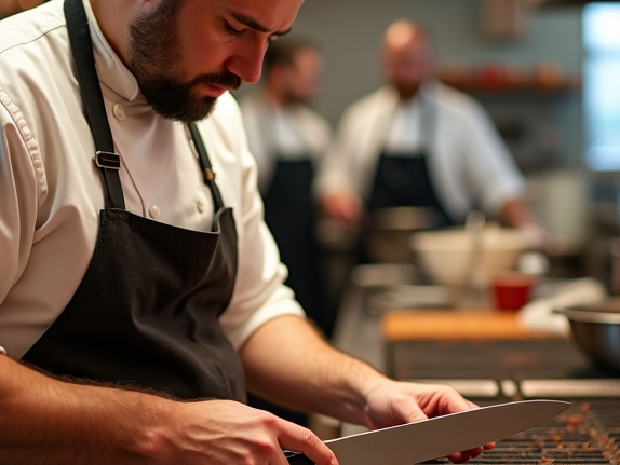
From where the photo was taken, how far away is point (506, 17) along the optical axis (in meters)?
6.44

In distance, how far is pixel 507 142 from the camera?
718 centimetres

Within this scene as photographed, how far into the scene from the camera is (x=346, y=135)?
5178 millimetres

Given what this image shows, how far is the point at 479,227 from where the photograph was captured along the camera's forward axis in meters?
2.83

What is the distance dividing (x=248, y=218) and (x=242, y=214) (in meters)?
0.02

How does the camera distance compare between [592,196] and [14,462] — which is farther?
[592,196]

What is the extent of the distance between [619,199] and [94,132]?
5.14m

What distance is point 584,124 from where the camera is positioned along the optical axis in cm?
717

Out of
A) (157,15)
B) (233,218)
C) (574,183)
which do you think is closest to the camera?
(157,15)

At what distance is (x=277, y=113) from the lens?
5451 mm

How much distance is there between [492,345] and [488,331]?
0.57 ft

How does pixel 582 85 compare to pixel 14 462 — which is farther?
pixel 582 85

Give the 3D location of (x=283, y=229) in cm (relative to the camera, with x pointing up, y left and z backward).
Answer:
(2, 13, -486)

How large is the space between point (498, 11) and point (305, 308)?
2.88 m

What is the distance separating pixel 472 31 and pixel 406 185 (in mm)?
2736

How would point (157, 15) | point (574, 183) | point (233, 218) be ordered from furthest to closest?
point (574, 183) > point (233, 218) > point (157, 15)

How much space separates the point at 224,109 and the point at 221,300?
1.15ft

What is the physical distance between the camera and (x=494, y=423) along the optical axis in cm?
121

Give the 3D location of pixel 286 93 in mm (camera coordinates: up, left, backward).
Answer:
(755, 126, -5285)

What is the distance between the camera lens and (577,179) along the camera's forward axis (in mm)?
6438

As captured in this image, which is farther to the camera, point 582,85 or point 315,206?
point 582,85

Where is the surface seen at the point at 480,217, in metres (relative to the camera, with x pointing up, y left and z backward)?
(0.05, -0.52, -3.02)

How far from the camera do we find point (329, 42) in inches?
286
